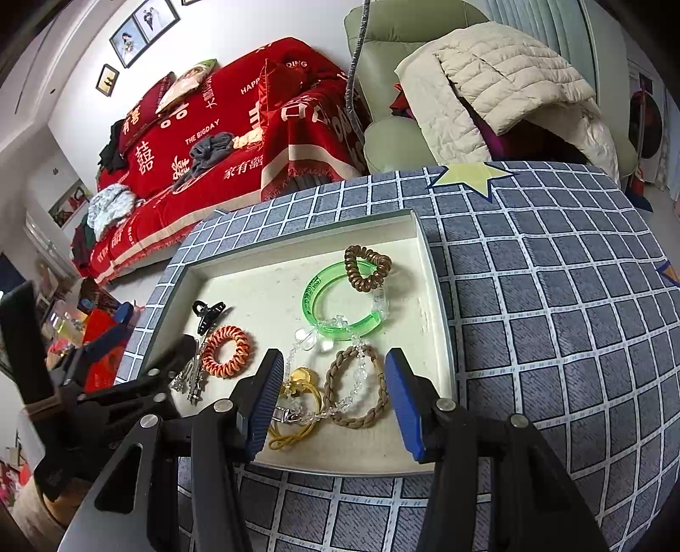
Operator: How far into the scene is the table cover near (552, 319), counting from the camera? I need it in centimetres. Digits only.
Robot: 14.9
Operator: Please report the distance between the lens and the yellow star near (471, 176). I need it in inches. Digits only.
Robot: 11.0
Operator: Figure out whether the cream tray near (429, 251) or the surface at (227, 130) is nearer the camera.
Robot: cream tray near (429, 251)
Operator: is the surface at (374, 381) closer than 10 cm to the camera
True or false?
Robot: False.
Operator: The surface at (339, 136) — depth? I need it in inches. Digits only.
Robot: 30.1
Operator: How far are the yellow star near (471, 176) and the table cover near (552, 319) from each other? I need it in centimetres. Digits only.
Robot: 21.3
